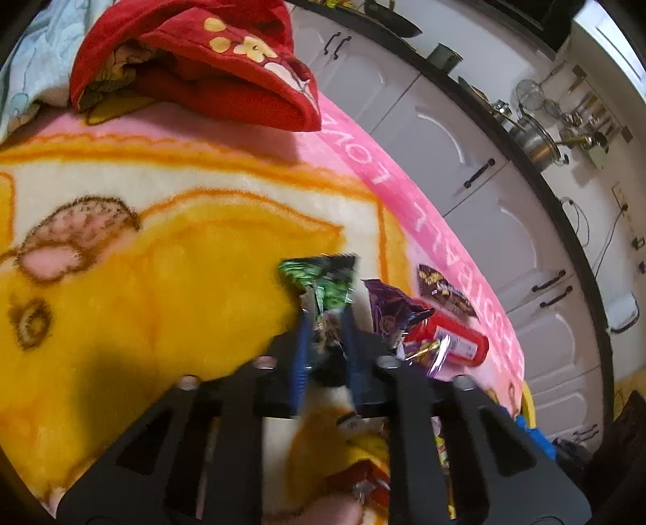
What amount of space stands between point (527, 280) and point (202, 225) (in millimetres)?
826

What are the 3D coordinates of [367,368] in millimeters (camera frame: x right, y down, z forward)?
(15, 37, 76)

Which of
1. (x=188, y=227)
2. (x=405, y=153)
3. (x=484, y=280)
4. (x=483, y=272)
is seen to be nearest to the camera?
(x=188, y=227)

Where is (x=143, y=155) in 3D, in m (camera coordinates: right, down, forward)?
(-0.122, -0.069, 0.126)

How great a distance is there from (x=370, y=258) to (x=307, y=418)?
0.396 ft

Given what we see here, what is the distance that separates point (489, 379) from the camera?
0.623ft

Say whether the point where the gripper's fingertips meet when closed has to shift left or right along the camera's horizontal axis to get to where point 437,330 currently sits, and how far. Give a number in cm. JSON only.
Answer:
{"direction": "right", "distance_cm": 7.2}

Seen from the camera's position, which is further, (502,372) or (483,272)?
(483,272)

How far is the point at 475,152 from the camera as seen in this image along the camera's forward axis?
587mm

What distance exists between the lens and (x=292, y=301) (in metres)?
0.134

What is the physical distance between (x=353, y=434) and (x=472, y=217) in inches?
29.10

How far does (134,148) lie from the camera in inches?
4.88

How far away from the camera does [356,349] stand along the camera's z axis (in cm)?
8.6

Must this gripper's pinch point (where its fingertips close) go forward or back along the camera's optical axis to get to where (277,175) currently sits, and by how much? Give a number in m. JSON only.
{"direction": "forward", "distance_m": 0.050}

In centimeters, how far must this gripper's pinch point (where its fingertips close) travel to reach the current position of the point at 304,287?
2.2

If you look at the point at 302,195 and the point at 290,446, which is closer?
the point at 290,446

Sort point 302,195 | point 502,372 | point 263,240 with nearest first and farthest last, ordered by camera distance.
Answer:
point 263,240
point 302,195
point 502,372

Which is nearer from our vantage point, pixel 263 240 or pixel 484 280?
pixel 263 240

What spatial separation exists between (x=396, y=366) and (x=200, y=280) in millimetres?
96

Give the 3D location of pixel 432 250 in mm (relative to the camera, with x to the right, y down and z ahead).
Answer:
(116, -6, 245)

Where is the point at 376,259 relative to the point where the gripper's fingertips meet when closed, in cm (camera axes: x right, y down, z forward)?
(4.1, -3.3, 5.7)

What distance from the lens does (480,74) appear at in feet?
2.585

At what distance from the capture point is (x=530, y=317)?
575mm

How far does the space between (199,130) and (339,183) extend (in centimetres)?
13.1

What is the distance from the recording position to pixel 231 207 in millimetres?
144

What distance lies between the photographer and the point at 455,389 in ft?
0.200

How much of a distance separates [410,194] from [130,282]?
0.967 ft
